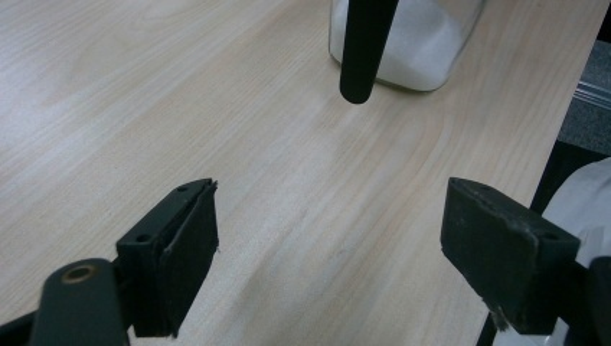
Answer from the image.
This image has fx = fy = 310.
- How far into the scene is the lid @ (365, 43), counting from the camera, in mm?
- 125mm.
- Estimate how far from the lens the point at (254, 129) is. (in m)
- 0.168m.
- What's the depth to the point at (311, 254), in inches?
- 5.2in.
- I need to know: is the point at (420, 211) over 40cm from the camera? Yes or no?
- No.
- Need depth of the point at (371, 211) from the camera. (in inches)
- 5.6in.
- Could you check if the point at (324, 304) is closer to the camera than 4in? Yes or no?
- No.
